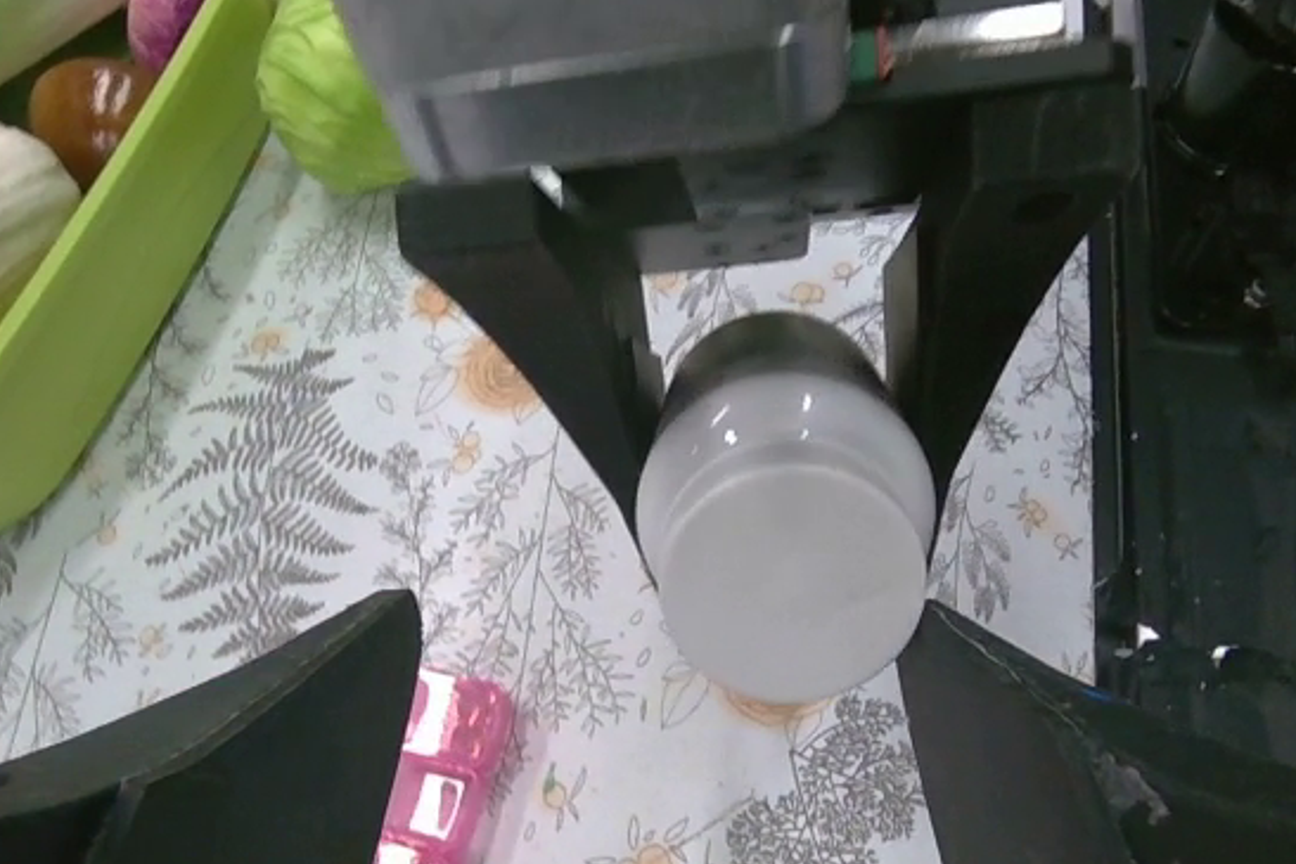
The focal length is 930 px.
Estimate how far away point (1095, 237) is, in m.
0.38
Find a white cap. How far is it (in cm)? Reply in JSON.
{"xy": [787, 507], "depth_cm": 13.1}
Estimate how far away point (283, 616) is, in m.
0.37
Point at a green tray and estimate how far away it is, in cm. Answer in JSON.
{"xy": [34, 396], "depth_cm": 36.4}
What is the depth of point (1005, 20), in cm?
12.1
